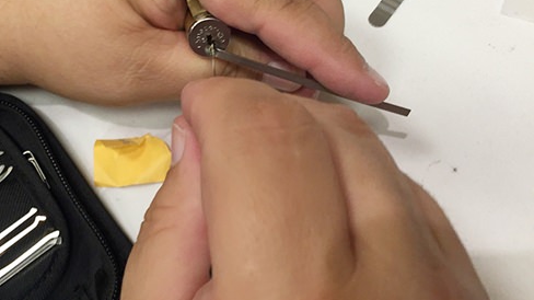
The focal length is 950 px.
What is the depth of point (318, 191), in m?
0.28
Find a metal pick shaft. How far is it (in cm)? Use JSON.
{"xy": [295, 78], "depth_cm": 36.2}
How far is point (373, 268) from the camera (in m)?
0.28
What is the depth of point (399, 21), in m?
0.42
